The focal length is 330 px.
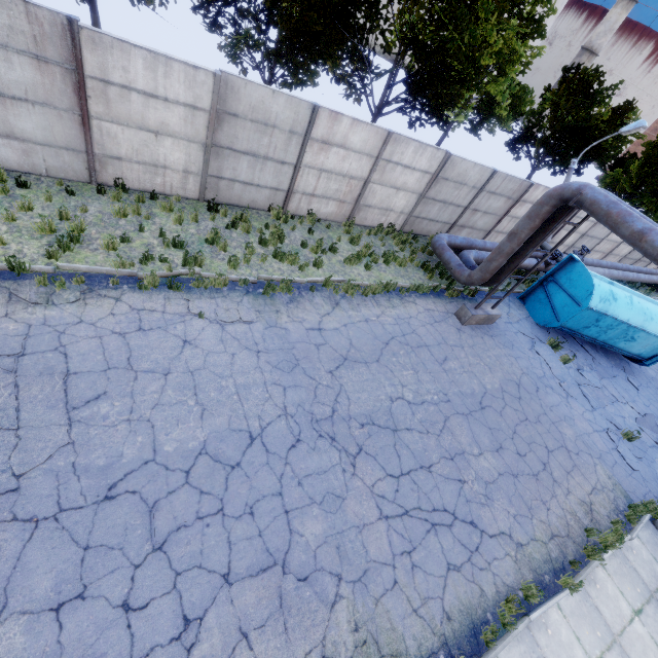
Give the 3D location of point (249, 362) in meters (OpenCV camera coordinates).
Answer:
(-1.82, 0.76, 7.51)

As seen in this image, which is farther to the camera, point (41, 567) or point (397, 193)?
point (397, 193)

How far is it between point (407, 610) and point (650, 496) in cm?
928

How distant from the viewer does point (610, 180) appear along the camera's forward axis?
25312mm

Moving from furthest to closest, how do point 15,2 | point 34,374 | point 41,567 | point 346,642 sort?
point 15,2
point 34,374
point 346,642
point 41,567

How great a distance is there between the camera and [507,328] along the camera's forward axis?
43.3ft

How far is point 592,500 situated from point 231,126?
14.4 metres

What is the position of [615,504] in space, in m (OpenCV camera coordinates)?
(7.83, 4.79, 8.99)

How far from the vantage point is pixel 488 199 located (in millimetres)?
15555

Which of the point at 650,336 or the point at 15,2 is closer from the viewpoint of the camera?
the point at 15,2

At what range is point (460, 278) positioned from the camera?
12203 millimetres

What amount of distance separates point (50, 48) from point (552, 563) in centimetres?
1557

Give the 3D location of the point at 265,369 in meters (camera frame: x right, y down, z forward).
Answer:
(-1.45, 0.93, 7.55)

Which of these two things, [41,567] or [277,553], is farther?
[277,553]

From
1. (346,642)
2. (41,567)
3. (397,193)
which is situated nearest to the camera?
(41,567)

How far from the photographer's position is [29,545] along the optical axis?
434 cm

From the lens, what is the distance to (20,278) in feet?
22.1

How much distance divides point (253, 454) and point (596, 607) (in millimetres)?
7777

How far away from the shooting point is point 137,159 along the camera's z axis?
9.30 meters

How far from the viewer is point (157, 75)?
7.95 m

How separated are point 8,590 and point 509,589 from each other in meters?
7.98

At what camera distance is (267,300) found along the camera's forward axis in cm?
905

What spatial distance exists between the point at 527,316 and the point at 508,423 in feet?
23.4
